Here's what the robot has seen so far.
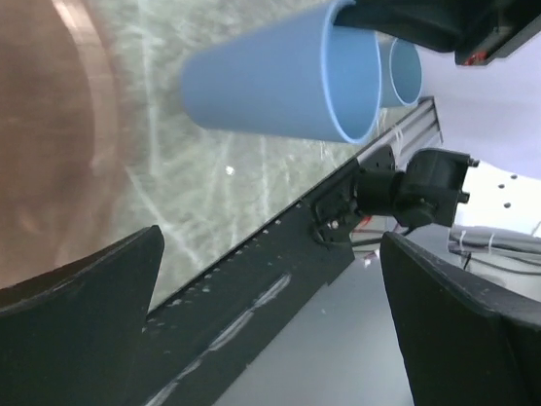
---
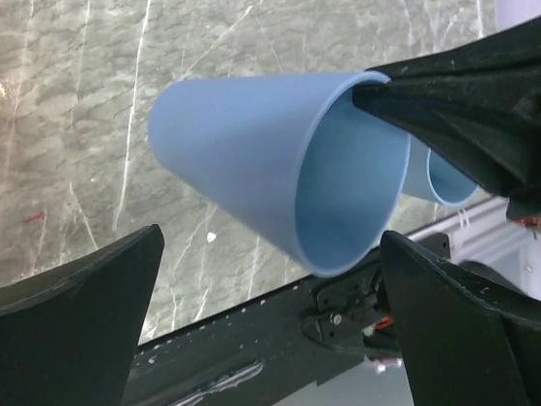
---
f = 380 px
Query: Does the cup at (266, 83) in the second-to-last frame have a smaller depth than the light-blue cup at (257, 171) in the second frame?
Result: No.
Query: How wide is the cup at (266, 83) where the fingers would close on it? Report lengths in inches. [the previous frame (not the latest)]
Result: 2.9
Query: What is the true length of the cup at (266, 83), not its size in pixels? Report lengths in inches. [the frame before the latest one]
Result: 5.4
